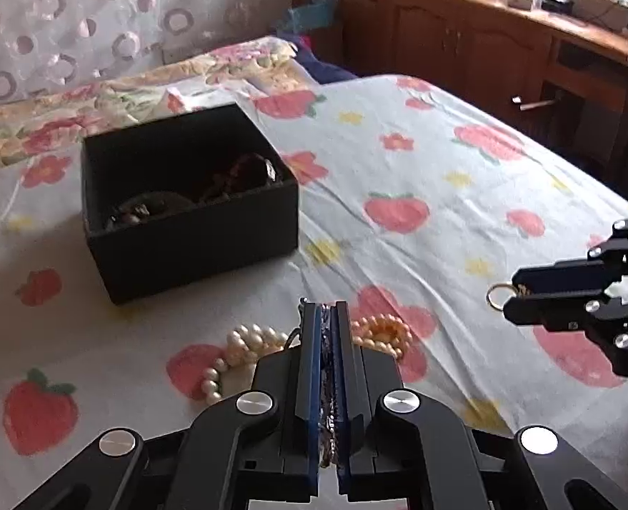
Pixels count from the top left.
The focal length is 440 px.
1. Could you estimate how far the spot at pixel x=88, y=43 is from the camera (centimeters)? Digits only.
168.5
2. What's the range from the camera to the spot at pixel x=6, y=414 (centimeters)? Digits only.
18.8
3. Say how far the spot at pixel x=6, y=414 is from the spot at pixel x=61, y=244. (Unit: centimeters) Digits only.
14.3
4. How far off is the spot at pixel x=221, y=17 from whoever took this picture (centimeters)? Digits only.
194.7
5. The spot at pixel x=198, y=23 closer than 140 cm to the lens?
No
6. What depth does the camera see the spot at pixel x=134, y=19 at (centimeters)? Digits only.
174.2
